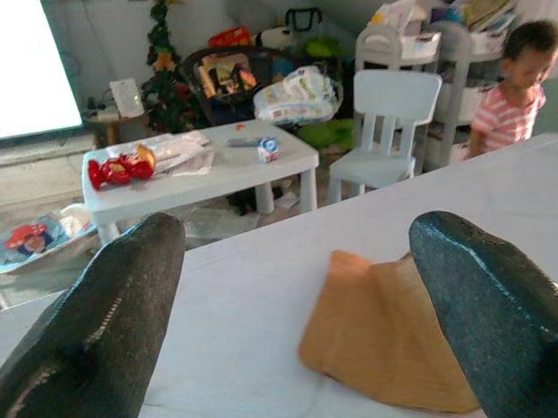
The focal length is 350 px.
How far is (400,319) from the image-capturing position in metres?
0.21

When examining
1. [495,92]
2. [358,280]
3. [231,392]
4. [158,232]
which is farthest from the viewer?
[495,92]

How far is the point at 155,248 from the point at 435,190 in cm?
37.3

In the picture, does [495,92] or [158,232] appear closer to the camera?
[158,232]

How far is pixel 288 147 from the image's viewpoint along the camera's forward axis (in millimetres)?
1266

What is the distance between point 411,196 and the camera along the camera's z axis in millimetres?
380

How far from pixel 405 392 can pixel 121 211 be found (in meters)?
0.94

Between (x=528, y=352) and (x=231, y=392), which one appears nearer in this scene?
(x=528, y=352)

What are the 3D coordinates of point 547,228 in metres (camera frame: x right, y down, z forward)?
(0.246, 0.023, 0.322)

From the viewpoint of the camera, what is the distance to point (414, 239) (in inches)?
4.06

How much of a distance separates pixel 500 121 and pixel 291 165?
774 millimetres

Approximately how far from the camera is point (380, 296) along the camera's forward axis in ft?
0.76

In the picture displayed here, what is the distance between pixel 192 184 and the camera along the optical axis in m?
1.06

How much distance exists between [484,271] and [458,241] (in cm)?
1.0

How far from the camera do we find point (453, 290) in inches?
3.22

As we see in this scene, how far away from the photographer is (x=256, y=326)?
22.8 centimetres

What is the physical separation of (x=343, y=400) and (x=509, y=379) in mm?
137

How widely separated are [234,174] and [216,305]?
2.900 ft

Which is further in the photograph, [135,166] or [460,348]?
[135,166]

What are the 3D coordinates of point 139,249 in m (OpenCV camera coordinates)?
(-0.029, 0.009, 0.073)

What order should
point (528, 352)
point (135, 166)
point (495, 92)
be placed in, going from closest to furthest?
point (528, 352)
point (135, 166)
point (495, 92)

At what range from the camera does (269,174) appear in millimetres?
1144

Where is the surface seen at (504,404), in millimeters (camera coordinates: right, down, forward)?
(43, 38, 67)
